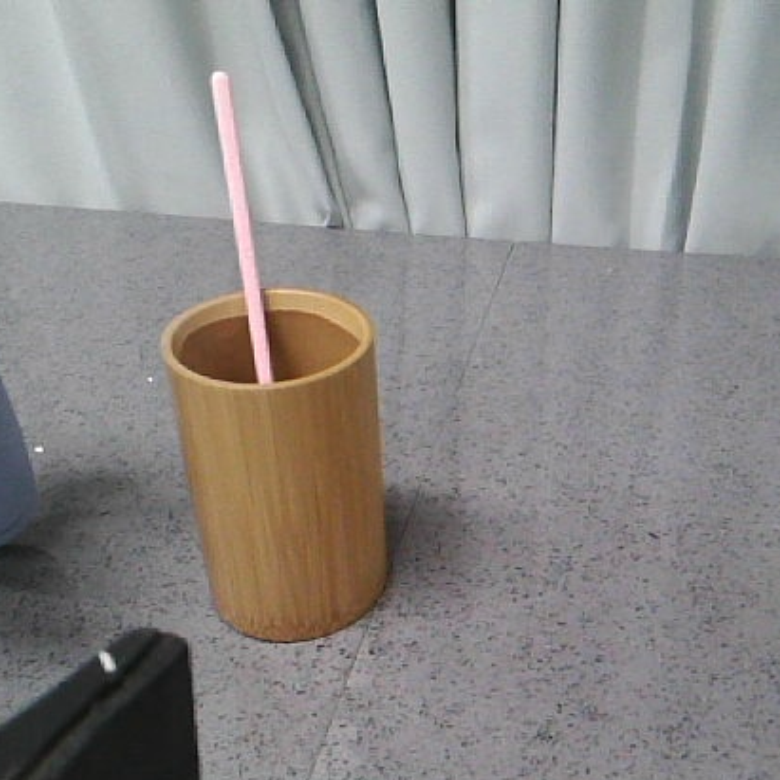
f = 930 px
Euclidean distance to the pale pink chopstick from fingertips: 296 millimetres
